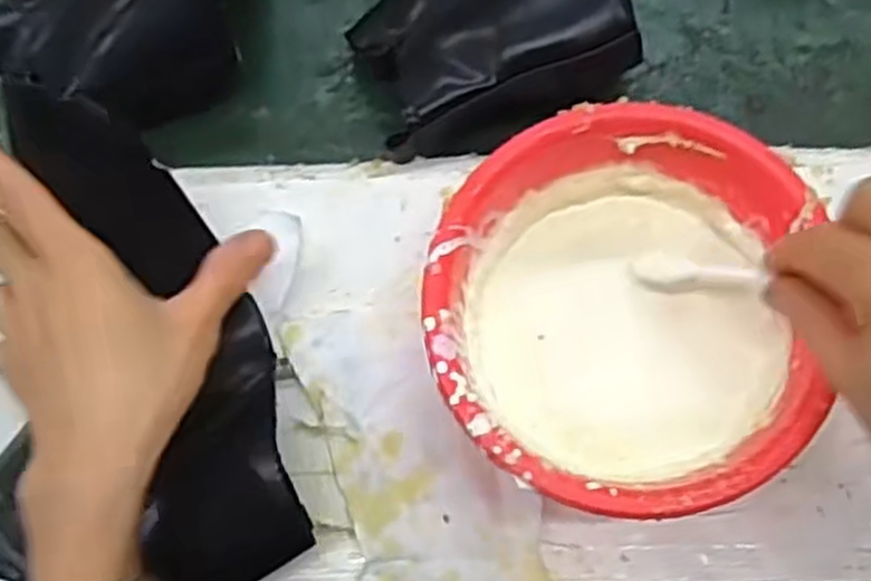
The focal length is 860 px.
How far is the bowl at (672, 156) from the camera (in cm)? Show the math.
Opposite edges: (627, 102), (627, 520)
Real span ~ 20.8 cm
Apparent span = 520 - 102 = 418 px
Distance from the camera = focal length * real span / apparent span = 860 * 20.8 / 418 = 42.8 cm
